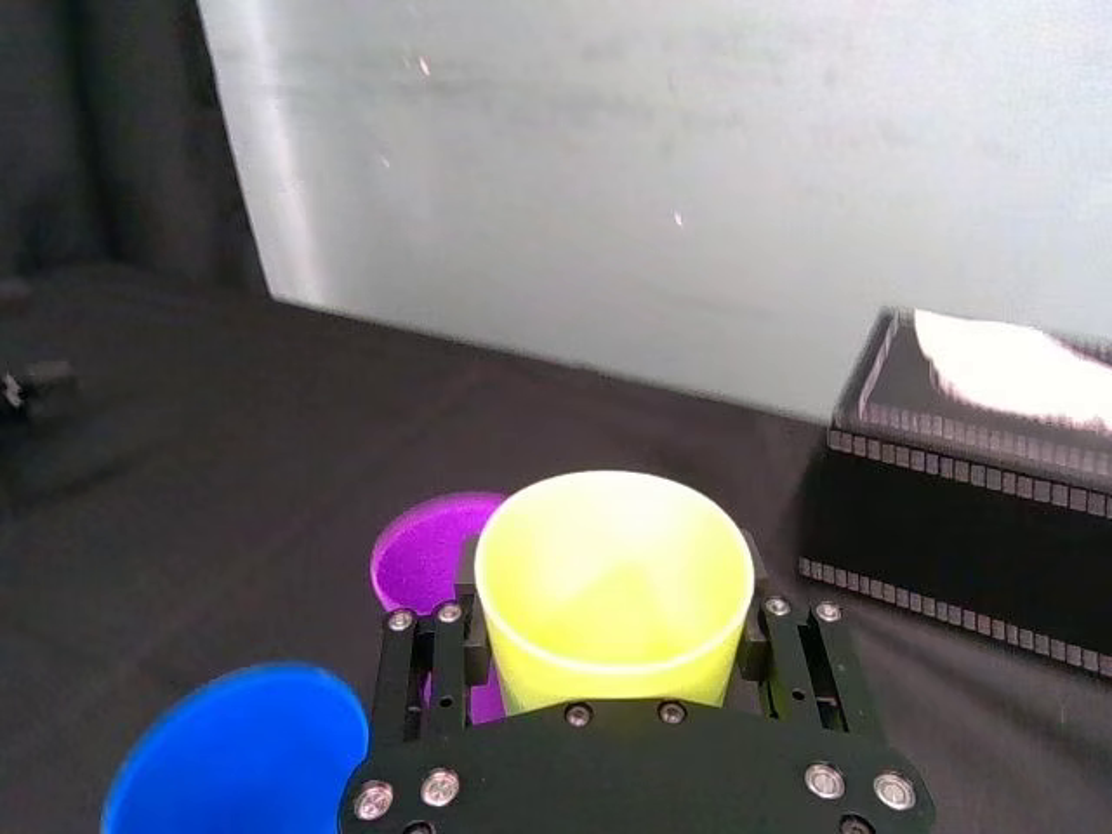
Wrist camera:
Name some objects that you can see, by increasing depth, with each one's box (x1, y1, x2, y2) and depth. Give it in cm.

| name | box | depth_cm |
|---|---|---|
| blue cup | [101, 664, 370, 834] | 20.7 |
| purple cup | [370, 493, 506, 725] | 25.7 |
| black box | [799, 311, 1112, 678] | 27.4 |

